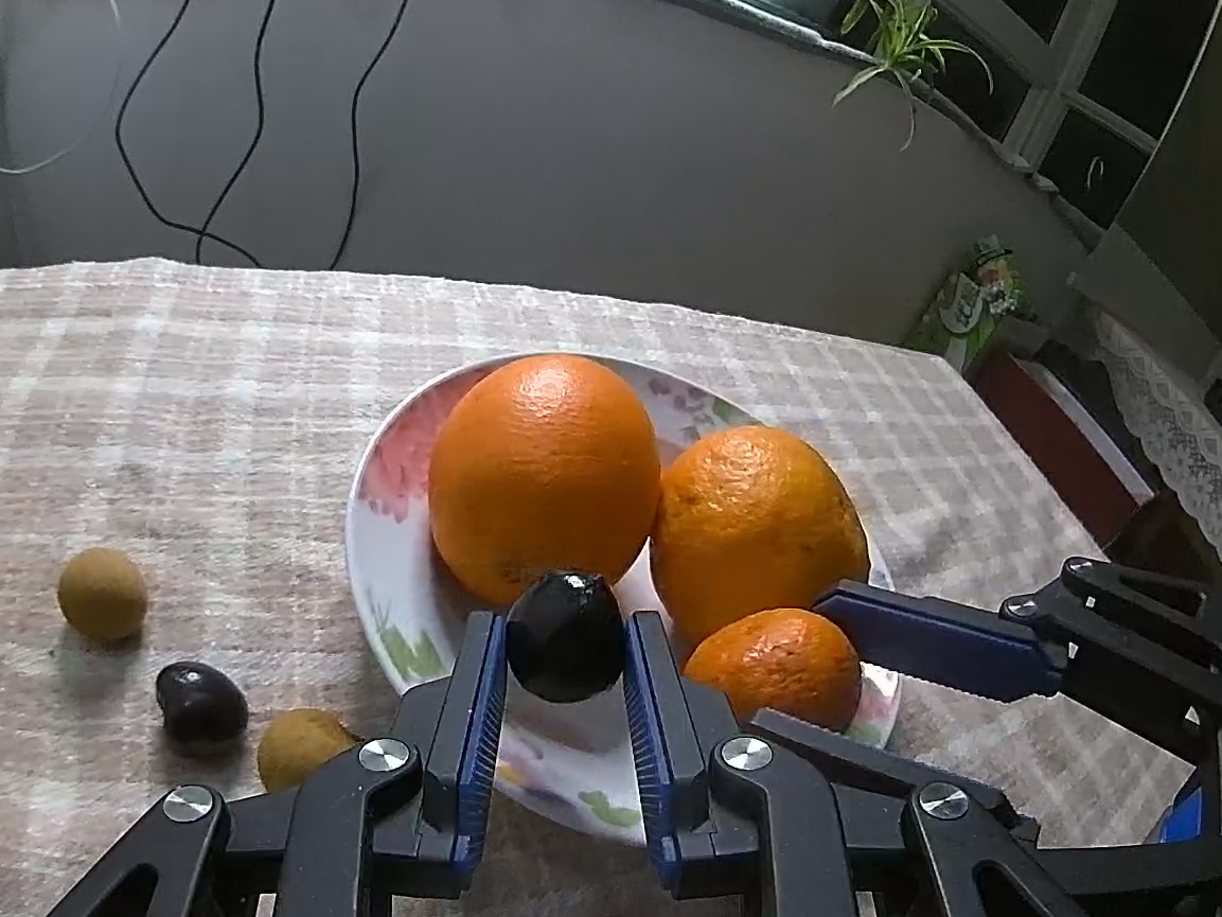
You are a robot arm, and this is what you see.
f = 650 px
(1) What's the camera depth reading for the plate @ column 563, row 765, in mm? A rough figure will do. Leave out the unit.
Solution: 141
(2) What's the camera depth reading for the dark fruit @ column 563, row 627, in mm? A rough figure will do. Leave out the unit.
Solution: 113
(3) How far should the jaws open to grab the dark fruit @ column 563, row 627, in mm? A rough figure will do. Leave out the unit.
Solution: 21
